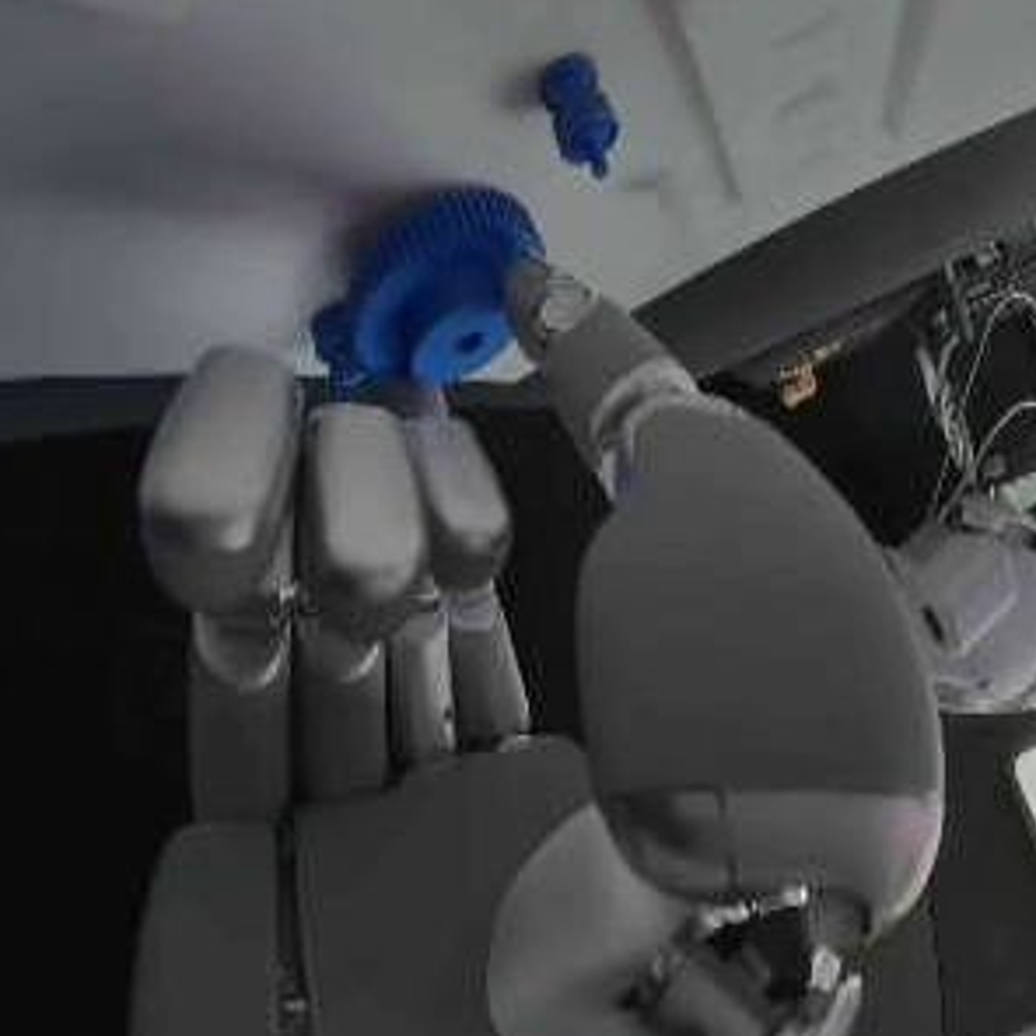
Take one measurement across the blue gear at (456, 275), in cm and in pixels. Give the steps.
Real span ≈ 7.2 cm
Opposite edges: (333, 375), (530, 217)
Span in pixels = √((530 - 333)² + (375 - 217)²) = 253 px
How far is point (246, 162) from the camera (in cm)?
7.6
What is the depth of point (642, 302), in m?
0.24
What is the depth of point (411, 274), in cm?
11.3
